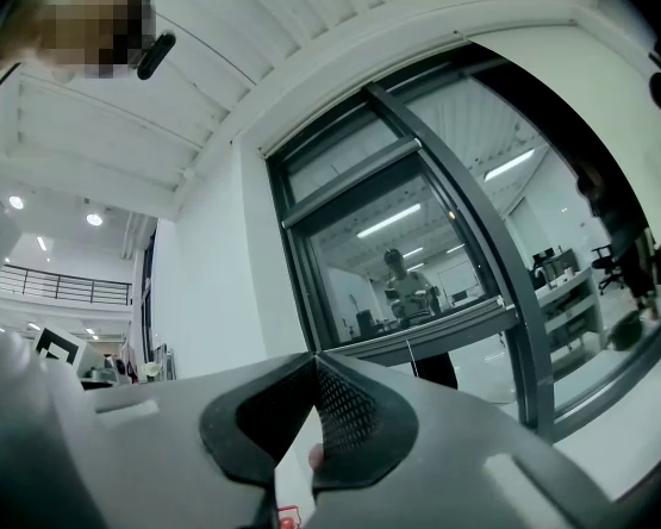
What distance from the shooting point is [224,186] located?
0.970 meters

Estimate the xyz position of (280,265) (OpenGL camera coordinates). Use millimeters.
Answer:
(-244, -2, -852)

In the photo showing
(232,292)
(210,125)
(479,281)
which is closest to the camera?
(479,281)

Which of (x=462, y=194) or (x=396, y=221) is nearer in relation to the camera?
(x=462, y=194)

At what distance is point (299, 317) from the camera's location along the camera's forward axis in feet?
2.635

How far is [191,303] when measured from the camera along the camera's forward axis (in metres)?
0.931

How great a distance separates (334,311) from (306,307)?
131 mm

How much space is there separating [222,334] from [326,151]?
4.226 ft

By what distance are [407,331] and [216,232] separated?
1054mm

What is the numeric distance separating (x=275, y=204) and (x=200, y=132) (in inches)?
39.69

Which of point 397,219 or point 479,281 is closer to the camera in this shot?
point 479,281

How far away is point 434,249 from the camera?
665mm

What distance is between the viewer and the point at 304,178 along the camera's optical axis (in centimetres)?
120.1

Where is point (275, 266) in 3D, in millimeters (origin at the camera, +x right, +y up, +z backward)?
(-257, -8, -816)

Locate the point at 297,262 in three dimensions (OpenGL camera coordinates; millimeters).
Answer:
(-166, 9, -883)

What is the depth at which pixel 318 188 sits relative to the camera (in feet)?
2.805

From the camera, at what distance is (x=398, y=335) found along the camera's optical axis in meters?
0.598

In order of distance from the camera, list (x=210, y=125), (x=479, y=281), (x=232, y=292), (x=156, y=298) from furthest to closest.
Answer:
(x=156, y=298)
(x=210, y=125)
(x=232, y=292)
(x=479, y=281)

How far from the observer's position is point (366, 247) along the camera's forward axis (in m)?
0.811

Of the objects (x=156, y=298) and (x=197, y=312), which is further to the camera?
(x=156, y=298)

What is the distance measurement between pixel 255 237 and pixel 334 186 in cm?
43.8

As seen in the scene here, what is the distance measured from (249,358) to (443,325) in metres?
0.718

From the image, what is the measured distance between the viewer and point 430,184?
66.8 centimetres
